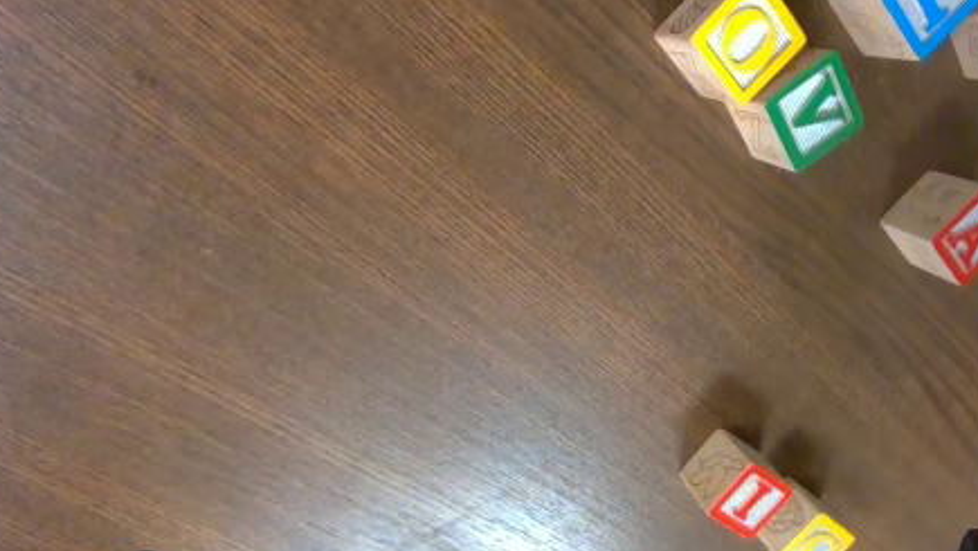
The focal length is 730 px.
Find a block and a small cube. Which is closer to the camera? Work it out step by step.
Block: at (949, 228), depth: about 27.8 cm
Small cube: at (799, 120), depth: about 24.6 cm
Comparison: 24.6 < 27.8
Closer: small cube
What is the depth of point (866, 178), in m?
0.296
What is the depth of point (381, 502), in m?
0.302
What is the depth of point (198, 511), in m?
0.284
